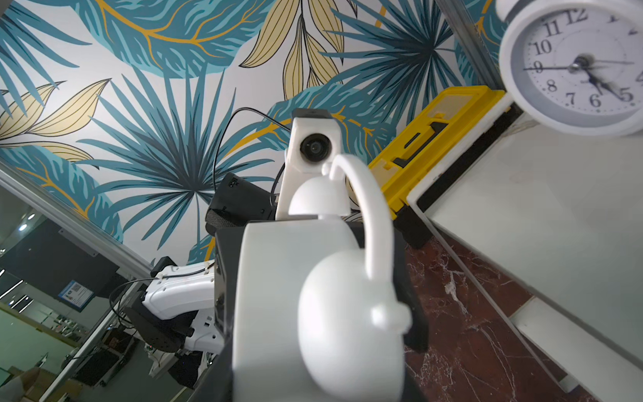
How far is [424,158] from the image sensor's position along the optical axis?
56.8 centimetres

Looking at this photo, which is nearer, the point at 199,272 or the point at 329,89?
the point at 199,272

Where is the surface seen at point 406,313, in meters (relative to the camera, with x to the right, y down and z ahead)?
(0.021, 0.026, 0.068)

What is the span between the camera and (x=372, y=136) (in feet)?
2.37

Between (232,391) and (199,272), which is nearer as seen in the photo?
(232,391)

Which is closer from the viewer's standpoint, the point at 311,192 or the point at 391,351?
the point at 391,351

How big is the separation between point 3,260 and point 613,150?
1083mm

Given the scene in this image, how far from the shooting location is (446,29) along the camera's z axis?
0.68 meters

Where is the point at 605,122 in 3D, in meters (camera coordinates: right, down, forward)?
(0.155, -0.041, 0.151)

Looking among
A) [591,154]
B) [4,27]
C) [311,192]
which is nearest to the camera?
[311,192]

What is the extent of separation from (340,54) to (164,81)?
1.371 ft

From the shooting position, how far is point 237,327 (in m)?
0.07

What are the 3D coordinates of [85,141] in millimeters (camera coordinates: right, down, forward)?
(-544, -127, 558)

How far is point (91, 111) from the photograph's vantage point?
54.1cm

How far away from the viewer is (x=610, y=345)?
0.385 ft

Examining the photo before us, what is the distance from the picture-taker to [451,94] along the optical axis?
636 millimetres

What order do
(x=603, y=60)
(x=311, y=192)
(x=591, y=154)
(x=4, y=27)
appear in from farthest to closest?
(x=4, y=27) → (x=591, y=154) → (x=603, y=60) → (x=311, y=192)

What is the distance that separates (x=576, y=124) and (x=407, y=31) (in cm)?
61.6

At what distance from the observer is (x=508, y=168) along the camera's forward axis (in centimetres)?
19.7

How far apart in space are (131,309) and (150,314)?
28 mm

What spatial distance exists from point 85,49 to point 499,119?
740 mm

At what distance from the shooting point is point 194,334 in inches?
17.21

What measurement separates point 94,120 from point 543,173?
2.523 ft
